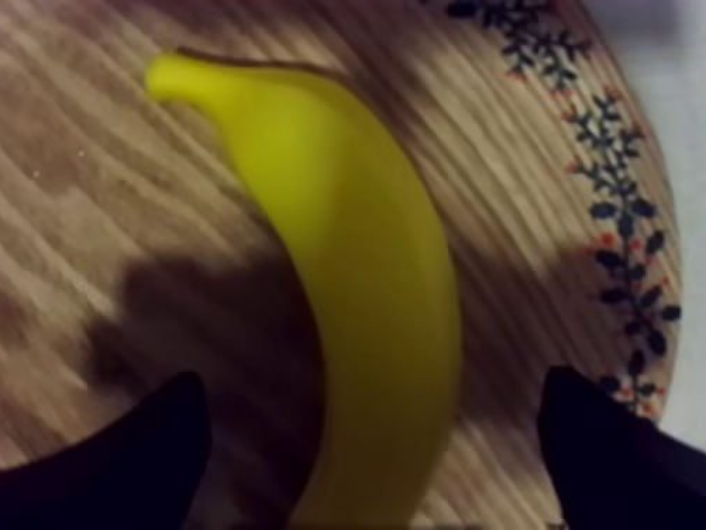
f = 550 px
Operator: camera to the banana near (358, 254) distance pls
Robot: approx. 10.7 centimetres
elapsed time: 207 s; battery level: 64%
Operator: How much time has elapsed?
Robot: The elapsed time is 207 seconds.
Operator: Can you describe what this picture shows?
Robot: A curved banana-shaped object lies on a round wood-grain surface with a leaf and berry border, with two dark gripper fingers at the lower edges of the view.
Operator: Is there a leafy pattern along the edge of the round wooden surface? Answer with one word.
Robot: Yes
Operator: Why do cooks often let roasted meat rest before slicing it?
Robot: Resting helps the meat keep more of its juices when it is cut.
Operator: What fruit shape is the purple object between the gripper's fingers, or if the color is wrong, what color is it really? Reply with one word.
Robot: Yellow
